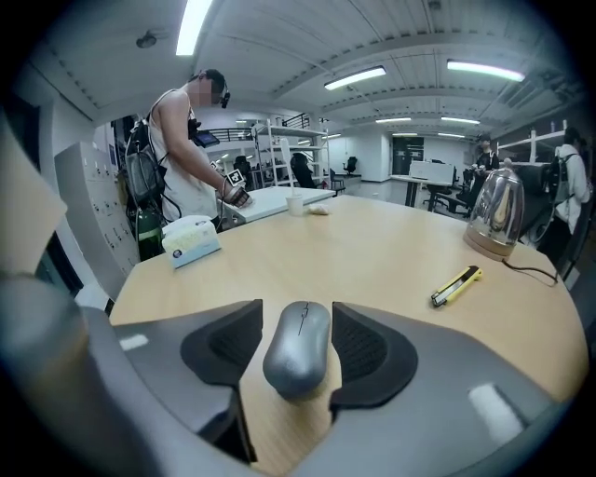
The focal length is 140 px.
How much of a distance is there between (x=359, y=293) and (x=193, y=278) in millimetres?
323

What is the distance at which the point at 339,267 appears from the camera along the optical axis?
0.251 m

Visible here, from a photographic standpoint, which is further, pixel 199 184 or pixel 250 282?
pixel 199 184

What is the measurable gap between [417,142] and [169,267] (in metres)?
7.189

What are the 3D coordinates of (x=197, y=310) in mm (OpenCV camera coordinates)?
(-162, 125, 181)

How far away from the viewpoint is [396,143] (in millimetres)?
4541

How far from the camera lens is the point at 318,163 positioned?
3.701 m

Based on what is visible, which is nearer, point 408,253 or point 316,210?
point 408,253

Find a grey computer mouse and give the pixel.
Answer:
[299,348]

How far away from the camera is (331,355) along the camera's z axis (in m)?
0.122

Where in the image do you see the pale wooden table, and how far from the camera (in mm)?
[372, 251], 283 mm

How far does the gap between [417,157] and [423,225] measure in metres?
6.530

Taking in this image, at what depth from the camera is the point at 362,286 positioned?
0.669 ft

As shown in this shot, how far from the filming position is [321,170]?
409.4 cm

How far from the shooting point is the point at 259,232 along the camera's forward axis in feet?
1.413

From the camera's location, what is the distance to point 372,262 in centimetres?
25.2

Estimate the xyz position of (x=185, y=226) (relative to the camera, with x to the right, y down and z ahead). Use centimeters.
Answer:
(-27.4, -1.5, 28.9)

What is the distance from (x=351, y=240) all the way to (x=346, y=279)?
0.134m

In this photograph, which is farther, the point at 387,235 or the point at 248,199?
the point at 248,199
